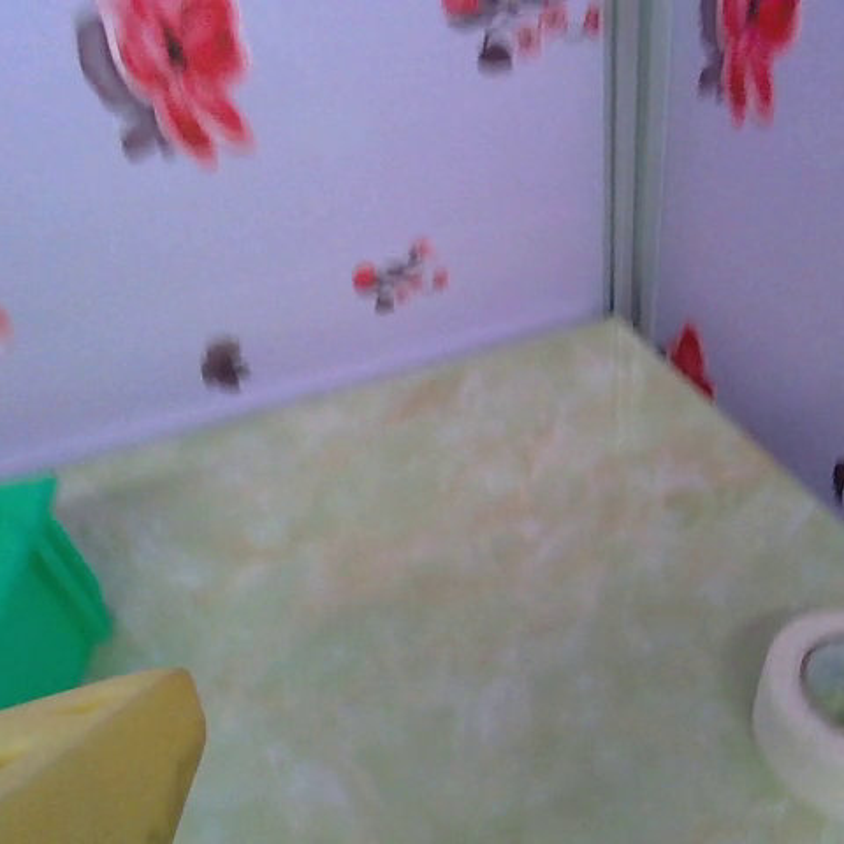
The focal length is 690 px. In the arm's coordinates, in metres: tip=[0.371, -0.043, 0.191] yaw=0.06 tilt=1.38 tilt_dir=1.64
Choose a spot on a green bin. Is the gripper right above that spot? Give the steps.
Green bin: at (20, 589)
Where the gripper would land: below the image
Gap right in the image ≈ -0.214 m
Gap up in the image ≈ 0.128 m
Image right, in the arm's axes = (cos(yaw), sin(yaw)) = (cos(0.06), sin(0.06)) = (0.998, 0.060)
Image up, in the arm's axes = (-sin(yaw), cos(yaw)) = (-0.060, 0.998)
Move = gap right × image right + gap up × image up = -0.214 × (0.998, 0.060) + 0.128 × (-0.060, 0.998) = (-0.221, 0.115) m
Goal = tip + move = (0.371, -0.043) + (-0.221, 0.115) = (0.150, 0.072) m
Length of the move = √((-0.221)² + 0.115²) = 0.249 m
Lined up (within 0.02 m)? 0.249 ≥ 0.02, so no
